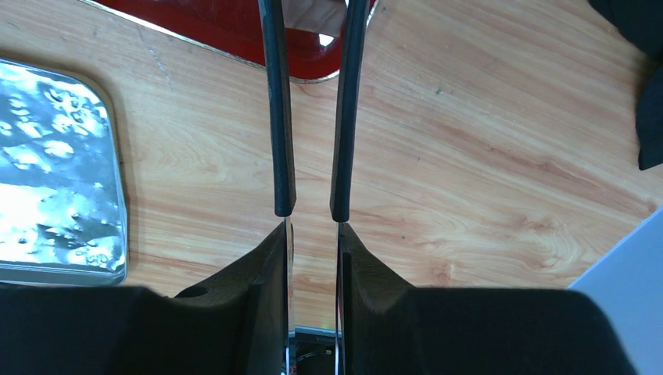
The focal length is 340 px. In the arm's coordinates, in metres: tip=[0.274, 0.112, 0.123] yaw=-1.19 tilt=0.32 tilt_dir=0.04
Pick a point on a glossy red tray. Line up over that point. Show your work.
Glossy red tray: at (217, 23)
Where the gripper would land: (304, 133)
Error right in the picture ≈ -0.046 m
Error up in the picture ≈ 0.072 m
Picture right, in the arm's axes = (cos(yaw), sin(yaw)) = (cos(-1.19), sin(-1.19)) = (0.372, -0.928)
Picture up, in the arm's axes = (-sin(yaw), cos(yaw)) = (0.928, 0.372)
Move = error right × picture right + error up × picture up = -0.046 × (0.372, -0.928) + 0.072 × (0.928, 0.372) = (0.050, 0.069) m
Target = tip + move = (0.274, 0.112) + (0.050, 0.069) = (0.324, 0.181) m
Distance to move = √(0.050² + 0.069²) = 0.085 m
Lined up to begin with (within 0.02 m)? 0.085 ≥ 0.02, so no
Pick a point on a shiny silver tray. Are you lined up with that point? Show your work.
Shiny silver tray: at (62, 208)
Where the gripper would land: (304, 133)
Error right in the picture ≈ -0.184 m
Error up in the picture ≈ -0.052 m
Picture right, in the arm's axes = (cos(yaw), sin(yaw)) = (cos(-1.19), sin(-1.19)) = (0.372, -0.928)
Picture up, in the arm's axes = (-sin(yaw), cos(yaw)) = (0.928, 0.372)
Move = error right × picture right + error up × picture up = -0.184 × (0.372, -0.928) + (-0.052) × (0.928, 0.372) = (-0.117, 0.151) m
Target = tip + move = (0.274, 0.112) + (-0.117, 0.151) = (0.157, 0.263) m
Distance to move = √((-0.117)² + 0.151²) = 0.191 m
Lined up (within 0.02 m)? 0.191 ≥ 0.02, so no
